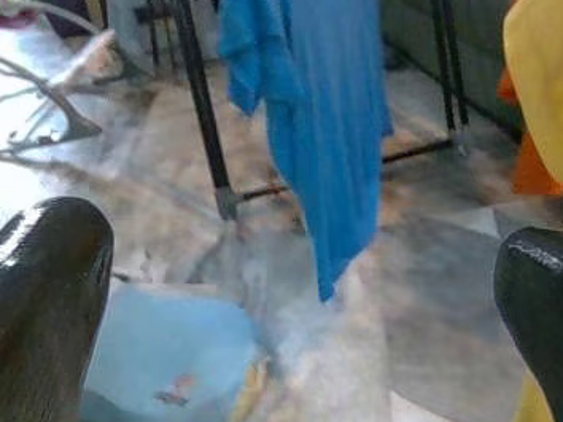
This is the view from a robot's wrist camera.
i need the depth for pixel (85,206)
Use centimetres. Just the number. 9.6
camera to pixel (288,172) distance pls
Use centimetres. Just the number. 87.9
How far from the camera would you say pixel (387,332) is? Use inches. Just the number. 44.6
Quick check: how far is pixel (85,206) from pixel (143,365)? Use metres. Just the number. 0.957
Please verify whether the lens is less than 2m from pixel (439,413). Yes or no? yes
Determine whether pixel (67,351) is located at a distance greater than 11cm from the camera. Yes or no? no
